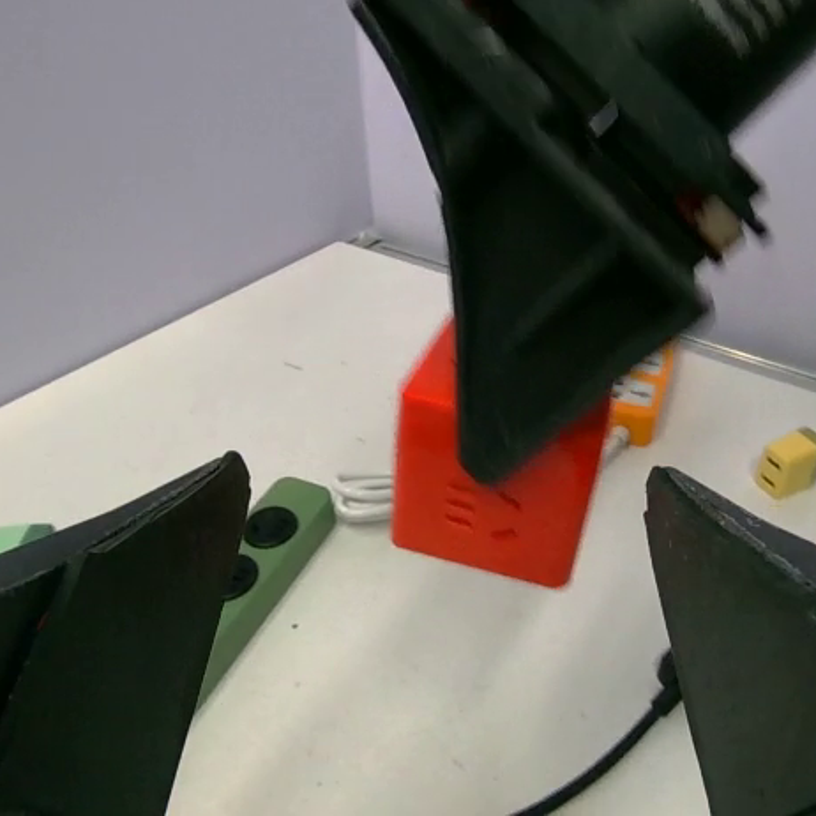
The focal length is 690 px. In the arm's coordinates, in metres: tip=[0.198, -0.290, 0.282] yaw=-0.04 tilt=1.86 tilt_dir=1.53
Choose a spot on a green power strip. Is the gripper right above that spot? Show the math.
Green power strip: at (292, 516)
Where the gripper would land: below the picture
Error right in the picture ≈ -0.121 m
Error up in the picture ≈ 0.227 m
Picture right, in the arm's axes = (cos(yaw), sin(yaw)) = (cos(-0.04), sin(-0.04)) = (0.999, -0.040)
Picture up, in the arm's axes = (-sin(yaw), cos(yaw)) = (0.040, 0.999)
Move = error right × picture right + error up × picture up = -0.121 × (0.999, -0.040) + 0.227 × (0.040, 0.999) = (-0.112, 0.232) m
New position = tip + move = (0.198, -0.290) + (-0.112, 0.232) = (0.086, -0.058) m
Length of the move = √((-0.112)² + 0.232²) = 0.258 m
Lined up (within 0.02 m)? 0.258 ≥ 0.02, so no
